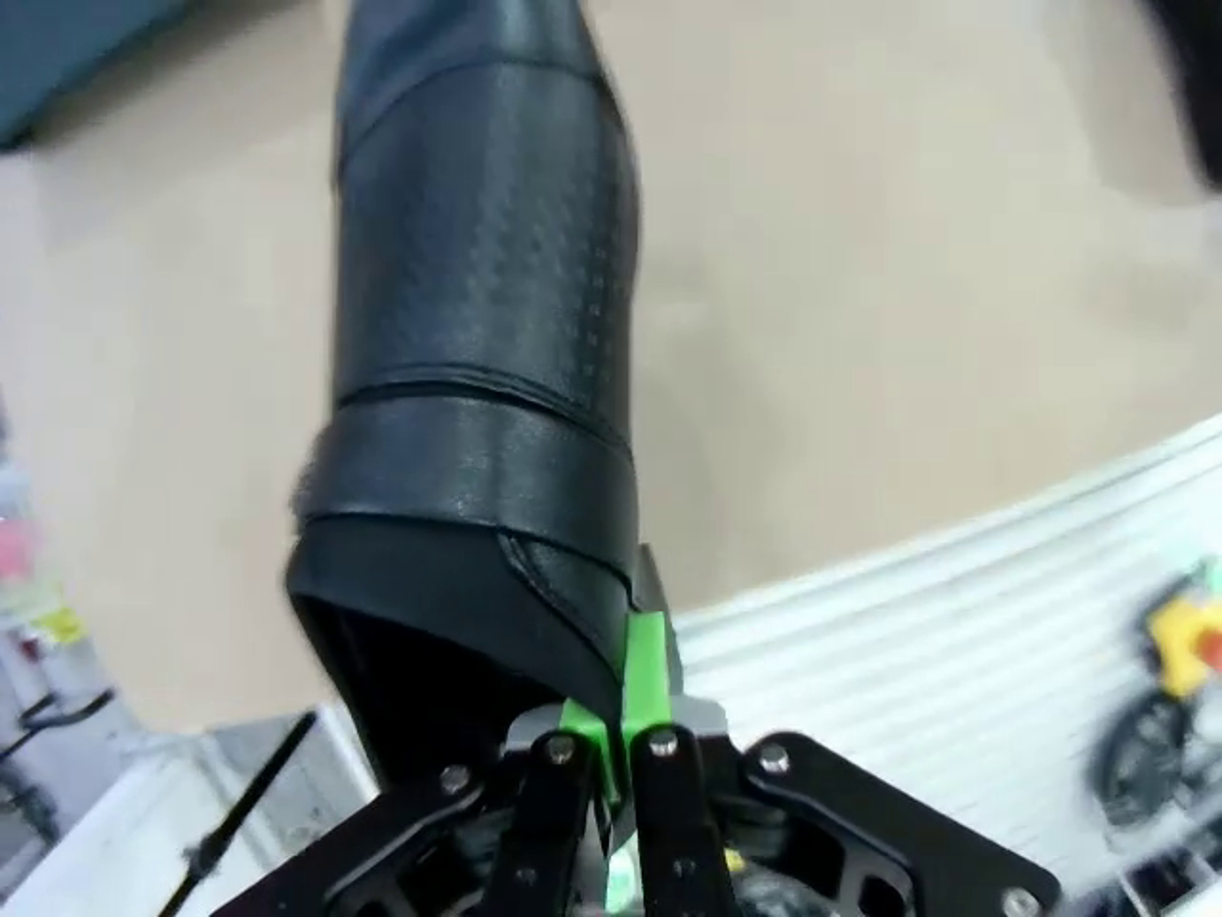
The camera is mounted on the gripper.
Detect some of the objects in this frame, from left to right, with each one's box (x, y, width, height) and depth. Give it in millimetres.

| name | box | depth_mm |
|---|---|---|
| black object | [0, 688, 115, 74] | 1398 |
| black object | [218, 724, 842, 193] | 86 |
| black object | [286, 0, 352, 785] | 106 |
| black object | [1094, 692, 99, 137] | 518 |
| yellow emergency stop button | [1148, 592, 74, 107] | 452 |

